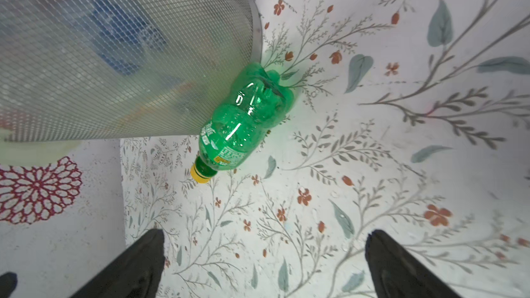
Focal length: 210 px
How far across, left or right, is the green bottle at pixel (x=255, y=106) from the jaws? Left 13 millimeters.
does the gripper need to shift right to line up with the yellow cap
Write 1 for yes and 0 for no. 0
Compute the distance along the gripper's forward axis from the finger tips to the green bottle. Roughly 129 millimeters.
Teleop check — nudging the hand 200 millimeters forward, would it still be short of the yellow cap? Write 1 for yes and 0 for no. 0
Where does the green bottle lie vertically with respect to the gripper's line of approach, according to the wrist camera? Up 8 millimeters.
